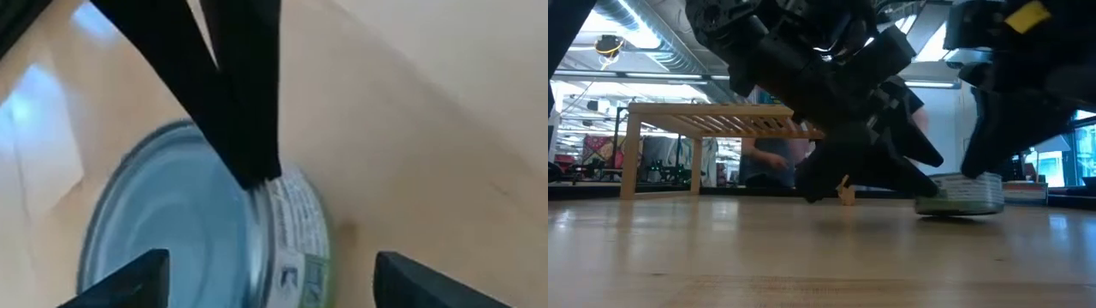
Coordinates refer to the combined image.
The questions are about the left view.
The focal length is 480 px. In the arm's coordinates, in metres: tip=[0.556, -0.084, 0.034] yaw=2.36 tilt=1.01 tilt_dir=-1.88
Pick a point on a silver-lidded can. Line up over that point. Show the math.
Silver-lidded can: pixel (183, 284)
Going straight down, the gripper lands at: (282, 274)
Error right in the picture: about -0.030 m
Error up in the picture: about 0.003 m
Picture right, in the arm's axes = (cos(yaw), sin(yaw)) = (cos(2.36), sin(2.36)) = (-0.710, 0.704)
Picture up, in the arm's axes = (-sin(yaw), cos(yaw)) = (-0.704, -0.710)
Move = error right * picture right + error up * picture up = -0.030 * (-0.710, 0.704) + 0.003 * (-0.704, -0.710) = (0.019, -0.023) m
Goal = tip + move = (0.556, -0.084) + (0.019, -0.023) = (0.575, -0.107) m
Length of the move = sqrt(0.019^2 + (-0.023)^2) = 0.030 m
Already lined up (within 0.02 m)? 0.030 >= 0.02, so no
